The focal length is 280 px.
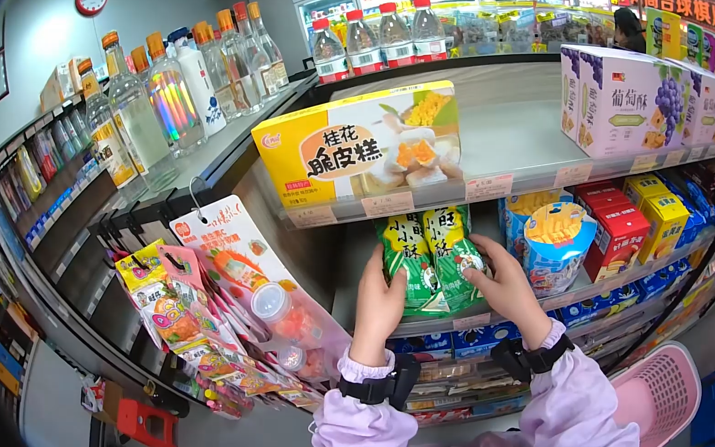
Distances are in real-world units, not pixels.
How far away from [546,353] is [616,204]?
0.255 metres

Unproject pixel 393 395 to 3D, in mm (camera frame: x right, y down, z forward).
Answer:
(41, 222, 310)

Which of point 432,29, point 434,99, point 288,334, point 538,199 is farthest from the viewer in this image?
point 432,29

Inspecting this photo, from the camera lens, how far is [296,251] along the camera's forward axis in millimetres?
418

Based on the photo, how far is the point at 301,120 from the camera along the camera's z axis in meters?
0.264

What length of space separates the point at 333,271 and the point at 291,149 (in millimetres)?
303

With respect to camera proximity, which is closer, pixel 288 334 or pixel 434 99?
pixel 434 99

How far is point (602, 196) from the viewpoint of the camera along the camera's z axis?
315mm

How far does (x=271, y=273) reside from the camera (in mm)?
269

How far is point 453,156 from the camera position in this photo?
0.267m

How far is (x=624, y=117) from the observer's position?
19.7cm

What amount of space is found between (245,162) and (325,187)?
9.4 cm

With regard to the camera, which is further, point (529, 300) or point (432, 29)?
point (432, 29)

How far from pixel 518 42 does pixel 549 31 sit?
11.1cm

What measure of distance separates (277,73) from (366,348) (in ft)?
2.129

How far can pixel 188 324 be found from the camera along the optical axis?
30.7cm

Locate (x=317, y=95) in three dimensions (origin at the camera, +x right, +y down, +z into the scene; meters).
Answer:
(-0.077, -0.232, 0.474)

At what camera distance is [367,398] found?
281mm

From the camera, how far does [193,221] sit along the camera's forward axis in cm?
23.6

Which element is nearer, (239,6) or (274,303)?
(274,303)

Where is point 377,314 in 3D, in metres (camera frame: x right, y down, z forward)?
(0.021, 0.102, 0.303)

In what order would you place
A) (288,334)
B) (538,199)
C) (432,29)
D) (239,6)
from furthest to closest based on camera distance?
(239,6)
(432,29)
(538,199)
(288,334)

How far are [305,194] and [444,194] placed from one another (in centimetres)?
15.8
